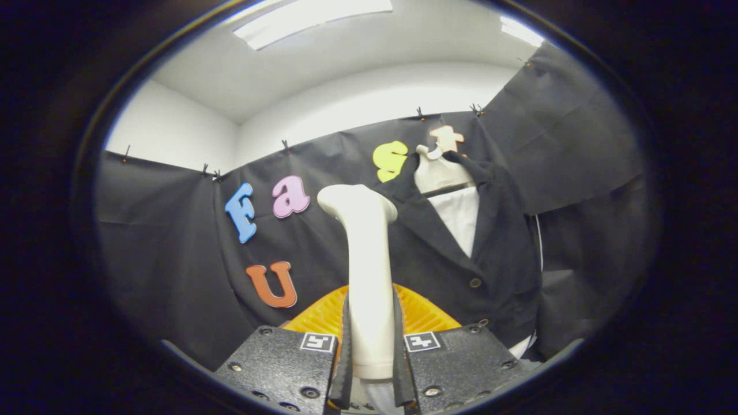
Operator: What depth does the camera see the spot at pixel [484, 204] at?
Robot: Approx. 0.346 m
Operator: Estimate depth: the dark jacket near [490, 253].
Robot: Approx. 0.315 m
